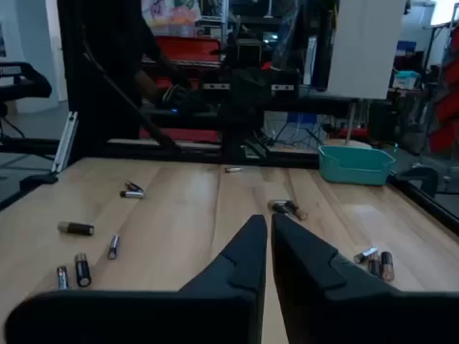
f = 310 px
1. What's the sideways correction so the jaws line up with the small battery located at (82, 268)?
left 0.181 metres
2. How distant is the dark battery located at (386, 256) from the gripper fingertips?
0.355 metres
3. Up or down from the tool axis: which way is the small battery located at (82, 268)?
down
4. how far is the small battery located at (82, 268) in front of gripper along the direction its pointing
0.189 metres
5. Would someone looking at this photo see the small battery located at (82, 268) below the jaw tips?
yes
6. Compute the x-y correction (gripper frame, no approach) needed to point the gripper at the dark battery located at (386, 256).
right 0.185 metres; down 0.185 metres
